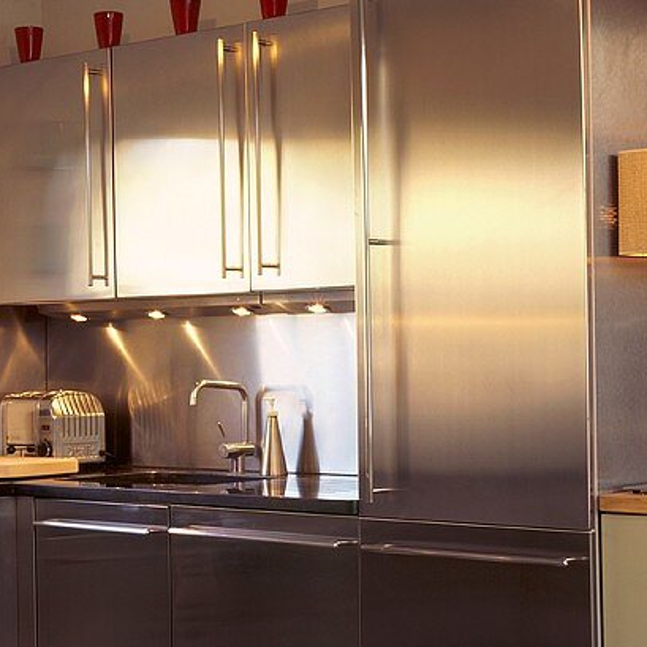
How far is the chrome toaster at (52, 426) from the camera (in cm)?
555.5
